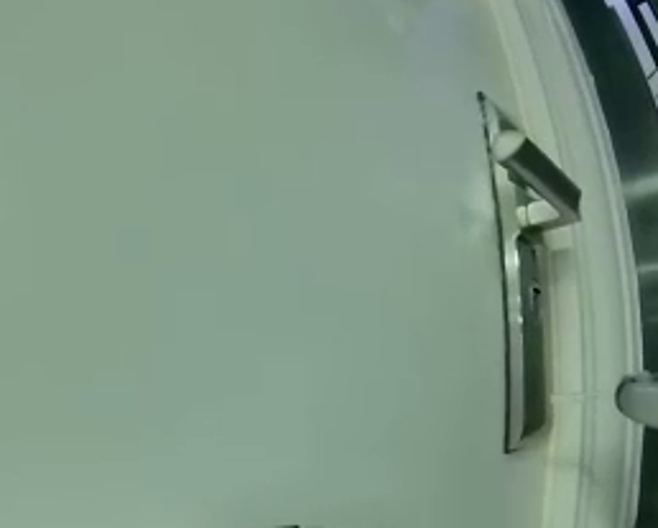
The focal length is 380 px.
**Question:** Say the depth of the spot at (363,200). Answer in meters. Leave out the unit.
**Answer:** 0.241

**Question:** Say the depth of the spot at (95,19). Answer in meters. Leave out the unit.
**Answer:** 0.167

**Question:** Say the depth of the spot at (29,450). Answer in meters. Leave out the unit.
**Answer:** 0.111

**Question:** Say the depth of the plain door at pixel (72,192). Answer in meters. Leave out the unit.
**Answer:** 0.145

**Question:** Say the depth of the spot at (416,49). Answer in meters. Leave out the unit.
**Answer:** 0.326

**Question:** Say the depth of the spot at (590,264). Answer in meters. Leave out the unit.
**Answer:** 0.372

